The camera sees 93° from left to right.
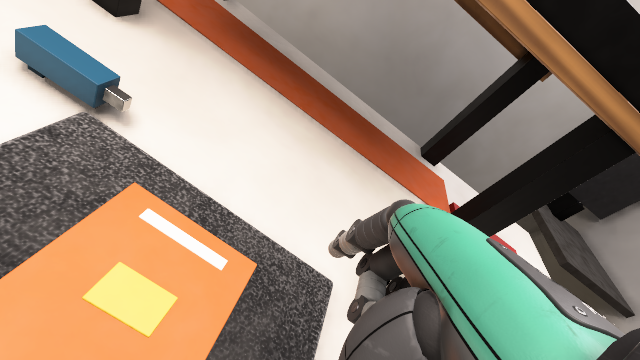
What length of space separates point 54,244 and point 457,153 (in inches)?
83.02

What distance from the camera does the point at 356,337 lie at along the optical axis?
9.8 centimetres

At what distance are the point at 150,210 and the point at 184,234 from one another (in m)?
0.053

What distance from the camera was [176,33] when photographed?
0.731 m

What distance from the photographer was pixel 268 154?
64.2 centimetres

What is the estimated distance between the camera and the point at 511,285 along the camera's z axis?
0.256 ft

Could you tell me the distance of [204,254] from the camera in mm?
397

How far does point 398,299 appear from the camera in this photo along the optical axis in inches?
3.71

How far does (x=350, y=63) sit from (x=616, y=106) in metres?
1.510

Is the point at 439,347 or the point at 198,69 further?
the point at 198,69

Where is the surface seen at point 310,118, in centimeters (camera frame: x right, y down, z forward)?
(-2.7, -17.2, 85.1)

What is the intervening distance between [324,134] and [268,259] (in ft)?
1.524

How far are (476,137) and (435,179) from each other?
1074mm

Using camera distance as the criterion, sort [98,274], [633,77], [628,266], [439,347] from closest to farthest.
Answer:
[439,347], [98,274], [633,77], [628,266]

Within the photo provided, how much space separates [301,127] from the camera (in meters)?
0.791

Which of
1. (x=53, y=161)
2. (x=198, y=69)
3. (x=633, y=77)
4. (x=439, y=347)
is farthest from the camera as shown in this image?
(x=198, y=69)

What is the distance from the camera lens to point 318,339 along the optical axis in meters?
0.421

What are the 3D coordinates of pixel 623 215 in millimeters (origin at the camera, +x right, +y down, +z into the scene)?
(1794, 210, 1798)

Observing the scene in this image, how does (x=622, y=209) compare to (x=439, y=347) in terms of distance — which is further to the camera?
(x=622, y=209)

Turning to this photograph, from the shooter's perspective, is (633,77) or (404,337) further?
(633,77)

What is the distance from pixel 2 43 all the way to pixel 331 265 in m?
0.610

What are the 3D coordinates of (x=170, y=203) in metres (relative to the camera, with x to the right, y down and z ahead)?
(-0.206, 0.032, 0.420)

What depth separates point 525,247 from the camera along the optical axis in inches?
47.66
